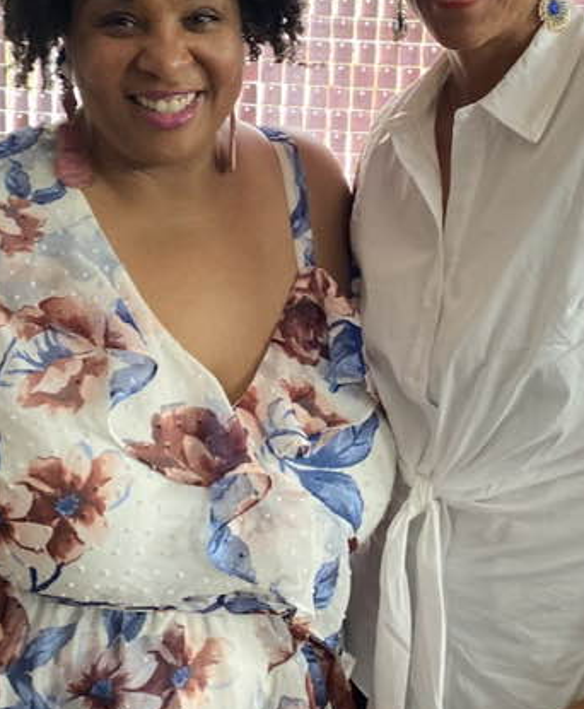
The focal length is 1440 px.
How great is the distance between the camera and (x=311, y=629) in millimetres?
1348

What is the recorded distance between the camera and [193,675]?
4.22 ft

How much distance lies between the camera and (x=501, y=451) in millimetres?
1268

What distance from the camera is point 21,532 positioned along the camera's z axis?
1.23 m

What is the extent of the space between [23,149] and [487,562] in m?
0.56

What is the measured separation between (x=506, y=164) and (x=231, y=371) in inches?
12.2

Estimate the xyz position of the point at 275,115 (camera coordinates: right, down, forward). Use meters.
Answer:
(-0.03, -0.37, 2.20)

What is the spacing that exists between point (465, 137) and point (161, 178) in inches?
11.1

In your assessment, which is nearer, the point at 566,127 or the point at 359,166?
the point at 566,127

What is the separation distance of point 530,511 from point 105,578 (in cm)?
37

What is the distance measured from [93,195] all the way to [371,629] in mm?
479

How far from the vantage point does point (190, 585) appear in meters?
1.26

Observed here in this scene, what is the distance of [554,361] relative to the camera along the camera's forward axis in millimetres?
1222

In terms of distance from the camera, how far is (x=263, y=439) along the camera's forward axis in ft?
4.25

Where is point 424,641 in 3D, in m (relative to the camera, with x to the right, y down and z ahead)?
(0.12, 0.25, 1.33)

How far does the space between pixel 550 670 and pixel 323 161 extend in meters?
0.53

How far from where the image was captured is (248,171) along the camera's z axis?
1395 millimetres

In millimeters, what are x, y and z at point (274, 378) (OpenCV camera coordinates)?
(-16, 21, 1314)

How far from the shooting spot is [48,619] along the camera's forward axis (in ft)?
4.19
